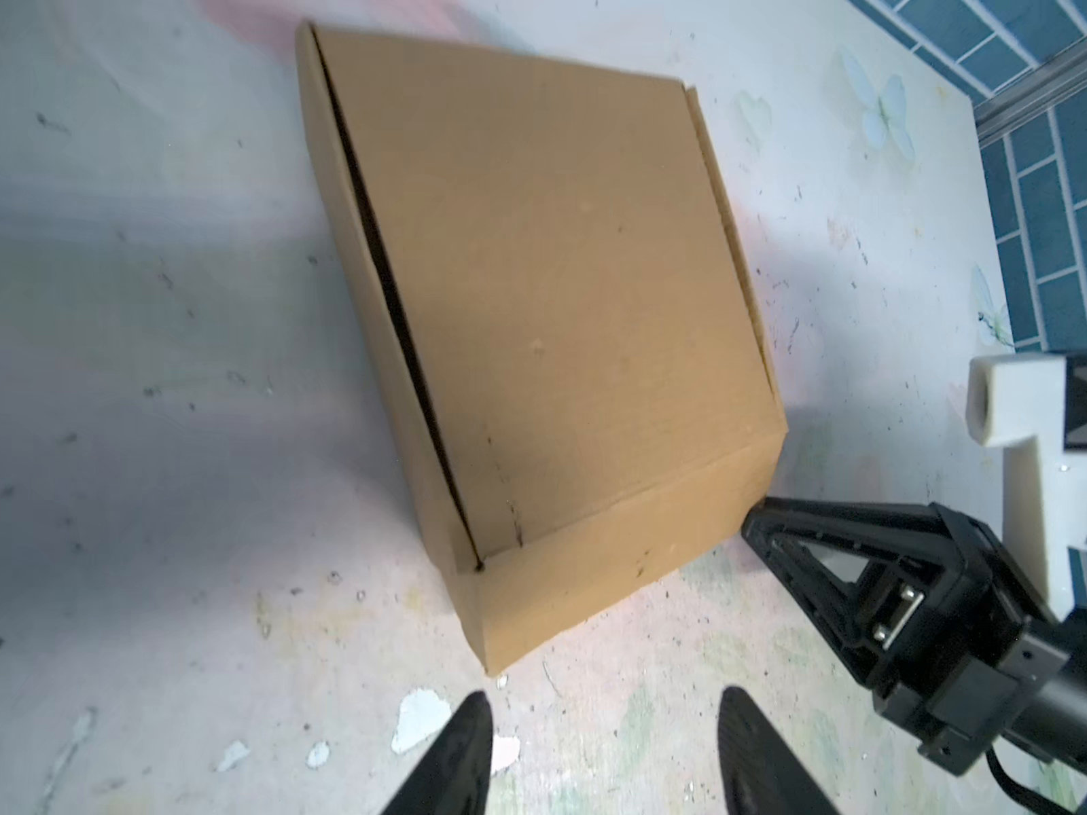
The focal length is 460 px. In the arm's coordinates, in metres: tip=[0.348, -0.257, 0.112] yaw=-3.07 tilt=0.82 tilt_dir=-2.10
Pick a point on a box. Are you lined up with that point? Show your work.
Box: at (527, 208)
Where the gripper would land if lowered vertically: (488, 643)
Error right in the image ≈ 0.000 m
Error up in the image ≈ 0.136 m
Image right, in the arm's axes = (cos(yaw), sin(yaw)) = (cos(-3.07), sin(-3.07)) = (-0.997, -0.072)
Image up, in the arm's axes = (-sin(yaw), cos(yaw)) = (0.072, -0.997)
Move = error right · image right + error up · image up = 0.000 · (-0.997, -0.072) + 0.136 · (0.072, -0.997) = (0.010, -0.136) m
Target = tip + move = (0.348, -0.257) + (0.010, -0.136) = (0.358, -0.393) m
Distance to move = √(0.010² + (-0.136)²) = 0.136 m
Lined up (within 0.02 m)? 0.136 ≥ 0.02, so no
